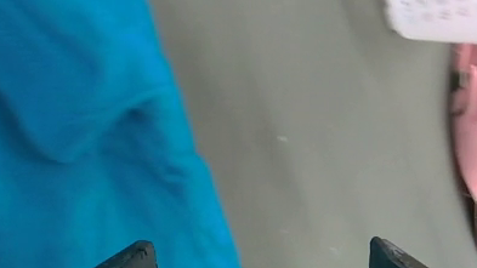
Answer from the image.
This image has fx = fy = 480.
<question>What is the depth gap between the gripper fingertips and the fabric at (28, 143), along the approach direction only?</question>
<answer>2.1 cm</answer>
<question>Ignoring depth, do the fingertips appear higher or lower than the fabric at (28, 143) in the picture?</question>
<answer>Lower</answer>
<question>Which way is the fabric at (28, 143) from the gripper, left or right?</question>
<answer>Left</answer>
